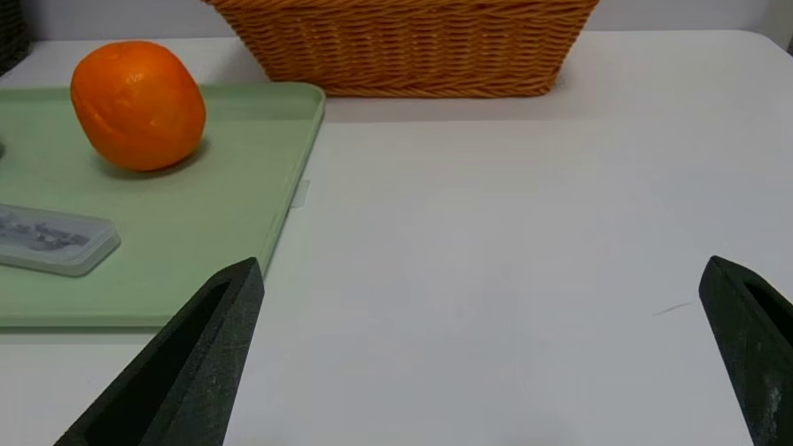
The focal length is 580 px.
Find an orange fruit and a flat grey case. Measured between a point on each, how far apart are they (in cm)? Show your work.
Orange fruit: pixel (138, 105), depth ≈ 33.0 cm
Flat grey case: pixel (3, 234), depth ≈ 30.2 cm
Gap in the image plane ≈ 9.6 cm
Depth gap = 33.0 − 30.2 = 2.8 cm
Total distance = √(gap in the image plane² + depth gap²) = √(9.6² + 2.8²) = 10.0 cm
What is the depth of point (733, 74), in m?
0.482
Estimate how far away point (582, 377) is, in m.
0.240
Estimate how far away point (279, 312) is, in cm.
27.4
